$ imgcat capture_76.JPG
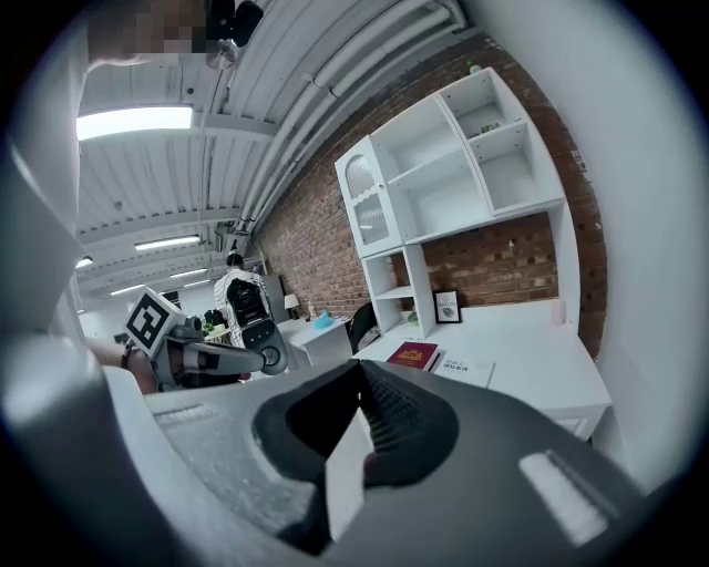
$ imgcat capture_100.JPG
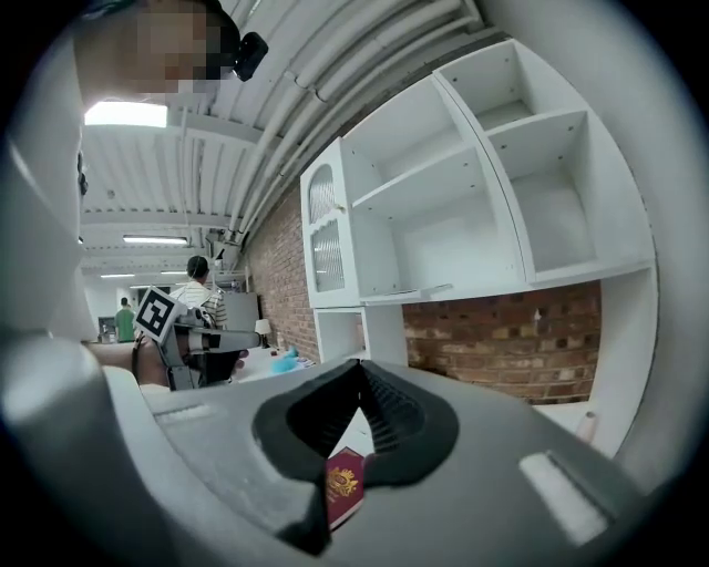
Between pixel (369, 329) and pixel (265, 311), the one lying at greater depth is pixel (265, 311).
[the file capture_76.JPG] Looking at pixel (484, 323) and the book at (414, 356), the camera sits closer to the book at (414, 356).
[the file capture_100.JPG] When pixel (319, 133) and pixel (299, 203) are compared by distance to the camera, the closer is pixel (319, 133).
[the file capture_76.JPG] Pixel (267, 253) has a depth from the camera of 296.9cm.
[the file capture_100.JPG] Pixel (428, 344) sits 66.8cm from the camera.
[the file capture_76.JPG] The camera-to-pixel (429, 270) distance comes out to 104.3cm.
